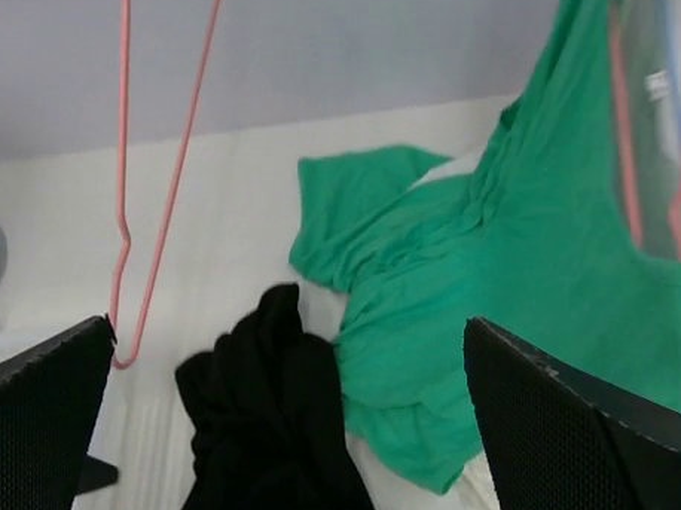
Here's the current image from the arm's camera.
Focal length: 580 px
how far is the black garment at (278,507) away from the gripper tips 385 mm
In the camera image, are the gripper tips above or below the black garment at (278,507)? above
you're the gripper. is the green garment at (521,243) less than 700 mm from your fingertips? yes
